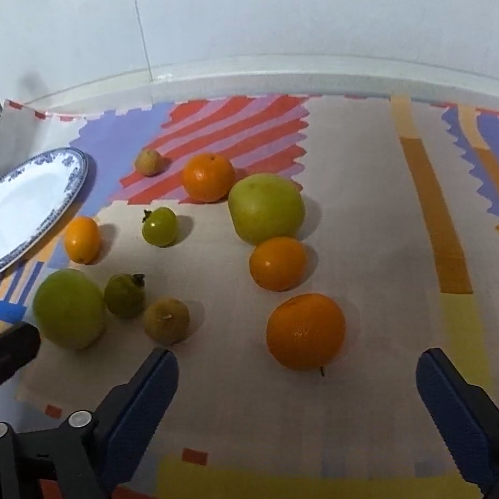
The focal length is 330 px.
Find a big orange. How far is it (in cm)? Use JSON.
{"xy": [306, 331], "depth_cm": 15.4}
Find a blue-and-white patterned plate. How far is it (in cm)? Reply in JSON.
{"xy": [26, 201], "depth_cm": 28.5}
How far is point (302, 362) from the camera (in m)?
0.16
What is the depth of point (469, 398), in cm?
7.4
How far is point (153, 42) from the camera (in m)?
0.33
